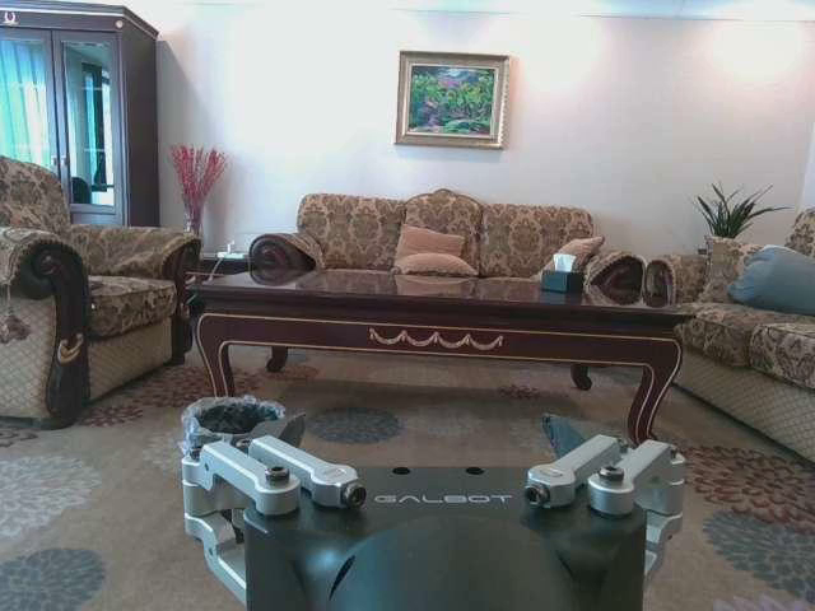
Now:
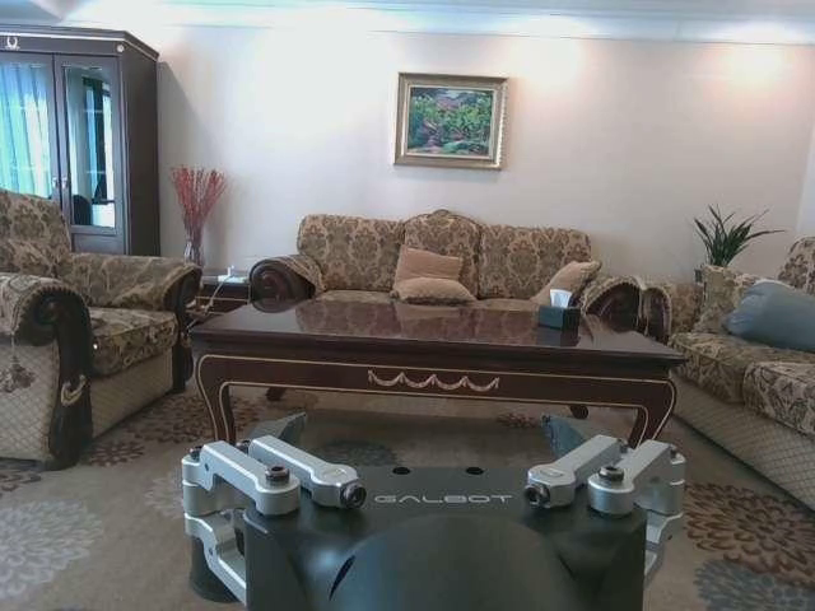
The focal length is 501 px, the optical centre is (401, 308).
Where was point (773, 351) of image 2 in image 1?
[779, 316]
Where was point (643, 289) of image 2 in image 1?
[647, 263]
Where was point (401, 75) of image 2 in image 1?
[402, 54]
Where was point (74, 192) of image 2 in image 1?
[73, 171]
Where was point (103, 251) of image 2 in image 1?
[102, 225]
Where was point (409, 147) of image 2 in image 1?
[410, 126]
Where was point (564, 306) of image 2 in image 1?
[568, 270]
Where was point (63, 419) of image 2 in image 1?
[59, 377]
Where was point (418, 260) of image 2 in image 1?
[419, 238]
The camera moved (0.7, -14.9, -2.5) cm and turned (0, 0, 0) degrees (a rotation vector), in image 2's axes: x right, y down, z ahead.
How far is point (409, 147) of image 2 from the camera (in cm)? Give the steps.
Match in image 1: (410, 126)
Lens distortion: small
Without the rotation = (410, 126) rotated by (0, 0, 0) degrees = (410, 126)
Shift in y = 126 − 147 = -21 px
Pixels from centre = 126 − 308 = -182 px
Depth = (focal length × move down − pixels from centre × move ahead) ÷ shift = (501 × (-14.9) − (-182) × (-2.5)) ÷ (-21) = (-7464.9 − 455) ÷ (-21) = -7919.9 ÷ (-21) = 377.1 cm
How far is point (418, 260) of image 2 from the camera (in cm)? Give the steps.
Match in image 1: (419, 238)
Lens distortion: small
Without the rotation = (419, 238) rotated by (0, 0, 0) degrees = (419, 238)
Shift in y = 238 − 260 = -22 px
Pixels from centre = 238 − 308 = -70 px
Depth = (focal length × move down − pixels from centre × move ahead) ÷ shift = (501 × (-14.9) − (-70) × (-2.5)) ÷ (-22) = (-7464.9 − 175) ÷ (-22) = -7639.9 ÷ (-22) = 347.3 cm
